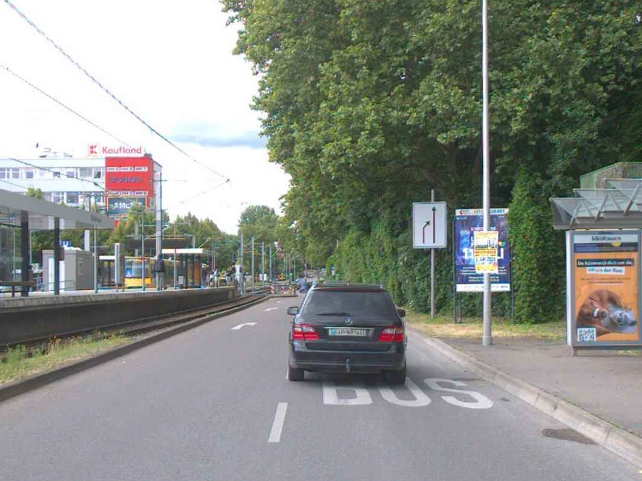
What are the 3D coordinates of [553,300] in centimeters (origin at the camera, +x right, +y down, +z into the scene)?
(787, 195, 3329)

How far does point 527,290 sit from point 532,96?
6.03 metres

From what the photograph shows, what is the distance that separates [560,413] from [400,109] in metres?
24.2

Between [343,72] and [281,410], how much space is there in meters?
27.1

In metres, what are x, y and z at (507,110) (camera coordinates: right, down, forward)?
(6.02, -4.01, 31.92)

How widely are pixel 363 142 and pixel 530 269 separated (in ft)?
22.4

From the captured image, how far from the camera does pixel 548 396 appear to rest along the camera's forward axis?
12.2 m

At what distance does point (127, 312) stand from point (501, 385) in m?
28.0

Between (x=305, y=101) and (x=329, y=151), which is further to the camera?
(x=305, y=101)

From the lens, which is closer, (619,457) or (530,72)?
(619,457)

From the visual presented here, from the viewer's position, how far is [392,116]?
33894mm

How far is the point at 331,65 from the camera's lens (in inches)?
1409

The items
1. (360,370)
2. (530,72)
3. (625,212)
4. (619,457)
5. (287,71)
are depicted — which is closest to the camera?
(619,457)

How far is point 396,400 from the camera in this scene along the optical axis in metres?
12.6

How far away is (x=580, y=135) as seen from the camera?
3125 centimetres

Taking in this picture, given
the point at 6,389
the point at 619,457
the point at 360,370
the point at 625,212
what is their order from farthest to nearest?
the point at 625,212 > the point at 360,370 > the point at 6,389 > the point at 619,457

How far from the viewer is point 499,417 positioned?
1140cm

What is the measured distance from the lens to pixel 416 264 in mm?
39950

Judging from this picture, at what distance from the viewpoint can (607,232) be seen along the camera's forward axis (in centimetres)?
1791

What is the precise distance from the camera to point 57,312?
30.7 m

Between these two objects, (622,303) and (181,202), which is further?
(181,202)

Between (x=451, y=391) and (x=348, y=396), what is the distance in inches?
63.4

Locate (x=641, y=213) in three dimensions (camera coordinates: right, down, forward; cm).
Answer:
(475, -38, 1464)
